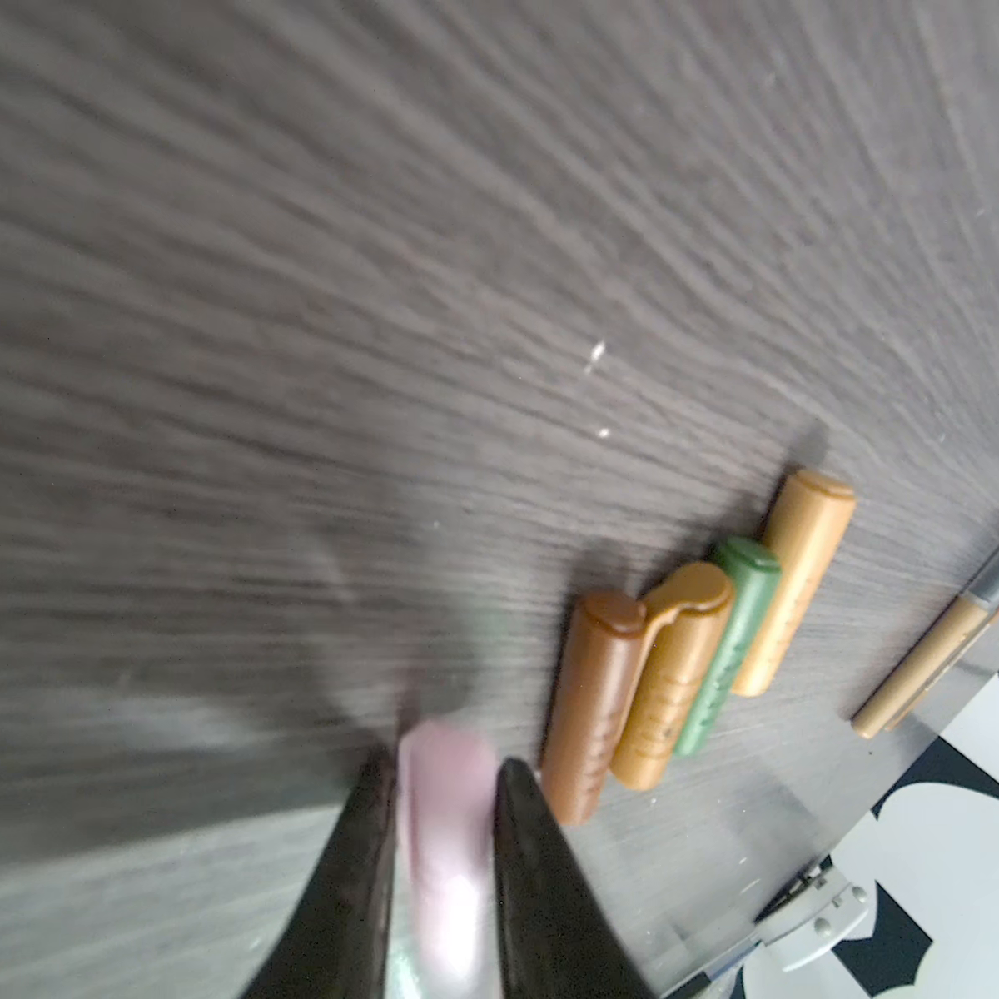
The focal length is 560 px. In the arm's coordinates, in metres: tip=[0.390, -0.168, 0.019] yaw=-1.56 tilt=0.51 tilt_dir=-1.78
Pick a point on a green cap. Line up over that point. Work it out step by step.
Green cap: at (750, 564)
Going straight down, the gripper lands at: (436, 800)
Error right in the image ≈ 0.066 m
Error up in the image ≈ 0.023 m
Image right, in the arm's axes = (cos(yaw), sin(yaw)) = (cos(-1.56), sin(-1.56)) = (0.011, -1.000)
Image up, in the arm's axes = (-sin(yaw), cos(yaw)) = (1.000, 0.011)
Move = error right * image right + error up * image up = 0.066 * (0.011, -1.000) + 0.023 * (1.000, 0.011) = (0.024, -0.066) m
Target = tip + move = (0.390, -0.168) + (0.024, -0.066) = (0.414, -0.234) m
Length of the move = sqrt(0.024^2 + (-0.066)^2) = 0.070 m
Lined up already (within 0.02 m)? 0.070 >= 0.02, so no
